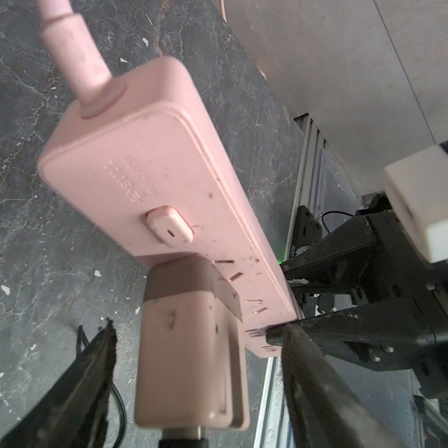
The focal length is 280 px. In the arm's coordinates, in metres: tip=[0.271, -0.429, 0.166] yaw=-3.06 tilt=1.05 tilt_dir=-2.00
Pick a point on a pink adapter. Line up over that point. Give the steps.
Pink adapter: at (190, 359)
Going straight down, the gripper lands at: (199, 345)
Error right in the picture ≈ -0.015 m
Error up in the picture ≈ -0.002 m
Picture right, in the arm's axes = (cos(yaw), sin(yaw)) = (cos(-3.06), sin(-3.06)) = (-0.997, -0.082)
Picture up, in the arm's axes = (-sin(yaw), cos(yaw)) = (0.082, -0.997)
Move = error right · picture right + error up · picture up = -0.015 · (-0.997, -0.082) + (-0.002) · (0.082, -0.997) = (0.015, 0.003) m
Goal = tip + move = (0.271, -0.429) + (0.015, 0.003) = (0.286, -0.426) m
Distance to move = √(0.015² + 0.003²) = 0.015 m
Already lined up (within 0.02 m)? 0.015 < 0.02, so yes
